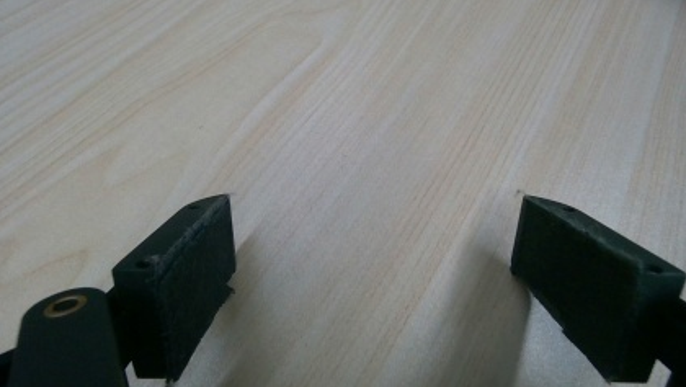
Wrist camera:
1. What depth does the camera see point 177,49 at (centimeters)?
14.6 centimetres.
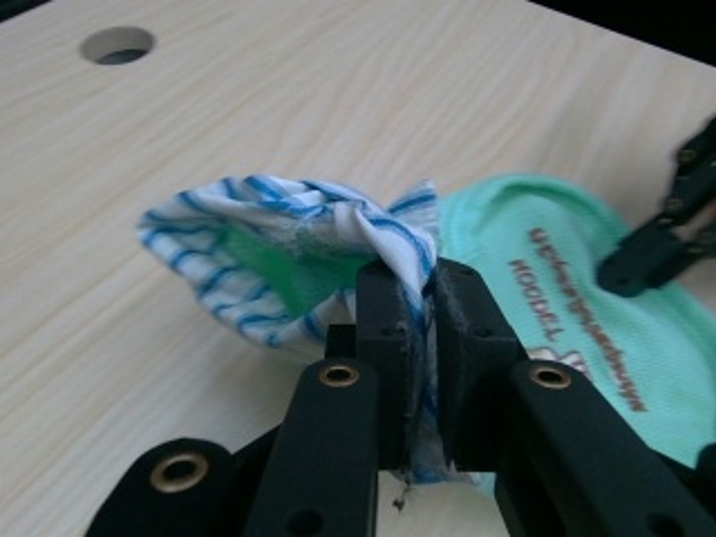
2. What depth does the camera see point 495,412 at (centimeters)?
7.5 centimetres.
